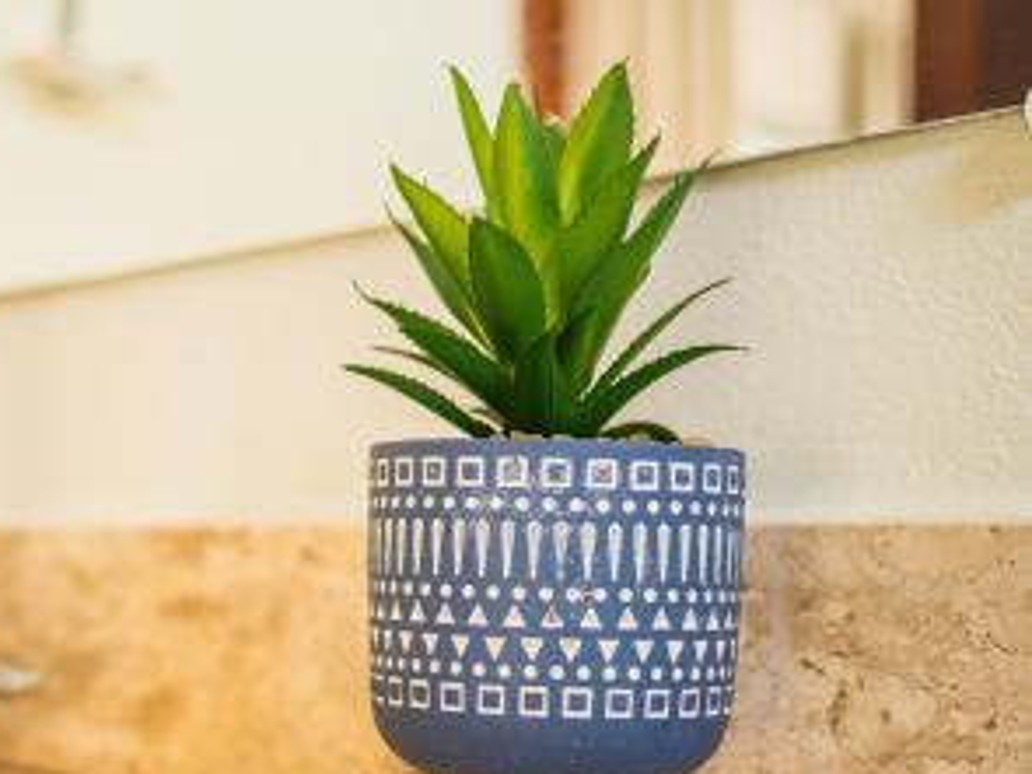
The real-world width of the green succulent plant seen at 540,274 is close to 0.116 meters.
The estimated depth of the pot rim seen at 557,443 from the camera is 0.756 meters.
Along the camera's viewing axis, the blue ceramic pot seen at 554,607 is 0.753 meters out.
